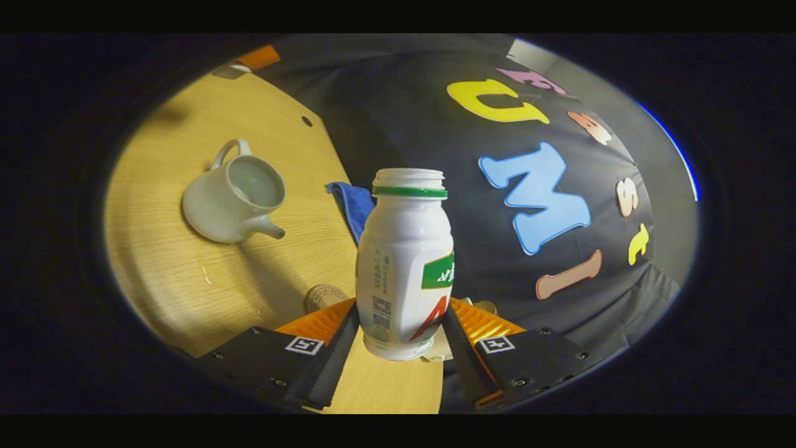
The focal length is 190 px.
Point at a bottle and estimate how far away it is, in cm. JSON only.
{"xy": [404, 268], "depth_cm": 9.2}
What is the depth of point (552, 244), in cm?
42.0
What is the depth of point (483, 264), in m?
0.47
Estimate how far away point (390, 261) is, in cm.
9.2
